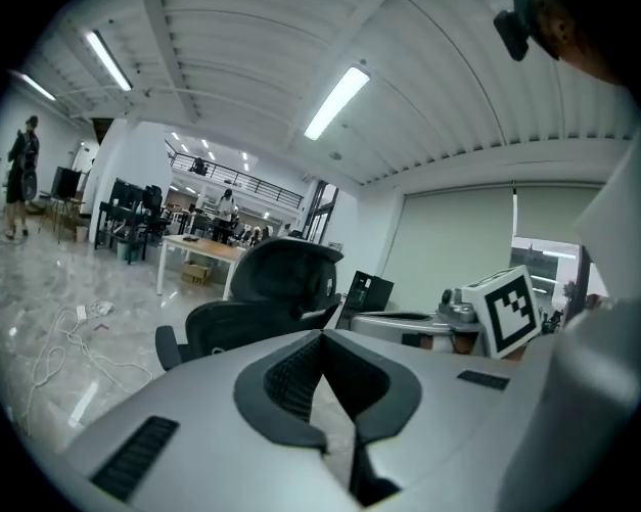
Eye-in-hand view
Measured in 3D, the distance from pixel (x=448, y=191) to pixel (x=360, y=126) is 154 cm.
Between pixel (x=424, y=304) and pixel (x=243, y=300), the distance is 223 cm.
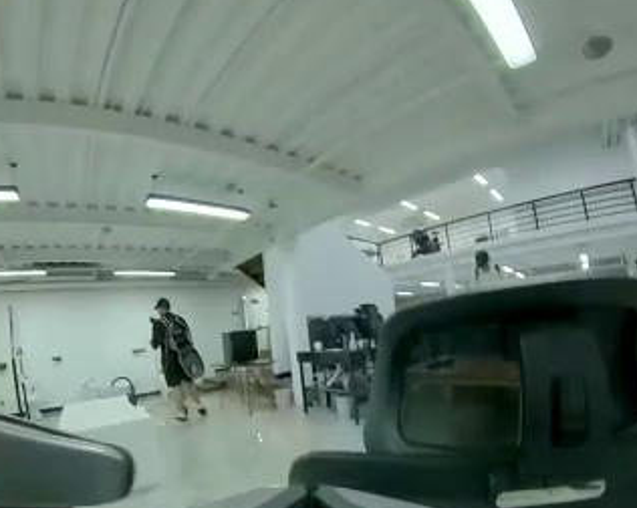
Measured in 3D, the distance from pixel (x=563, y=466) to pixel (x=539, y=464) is 2 cm.
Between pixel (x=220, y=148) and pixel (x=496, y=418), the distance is 276 cm.
